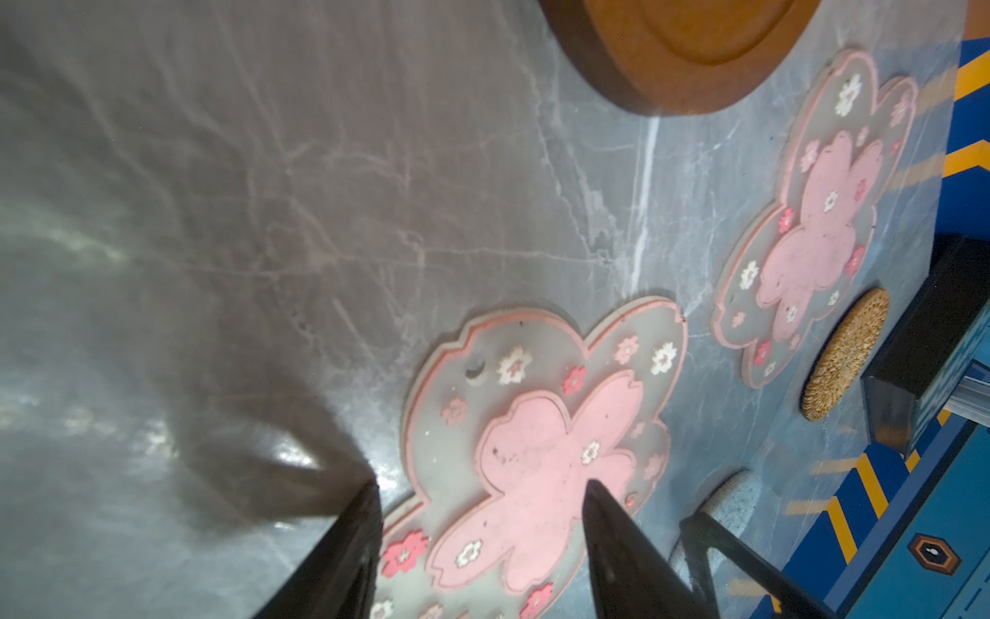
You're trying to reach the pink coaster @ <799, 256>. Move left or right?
Right.

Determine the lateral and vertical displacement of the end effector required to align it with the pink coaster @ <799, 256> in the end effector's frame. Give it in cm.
It's 15.9 centimeters right and 3.0 centimeters up in the gripper's frame.

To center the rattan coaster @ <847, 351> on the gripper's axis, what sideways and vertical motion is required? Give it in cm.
Go 27.9 centimeters right and 6.0 centimeters down.

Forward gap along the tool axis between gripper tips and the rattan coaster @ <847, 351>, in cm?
Roughly 15.5 centimeters ahead of the tips.

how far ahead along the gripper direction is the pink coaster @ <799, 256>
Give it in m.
The pink coaster @ <799, 256> is 0.100 meters ahead.

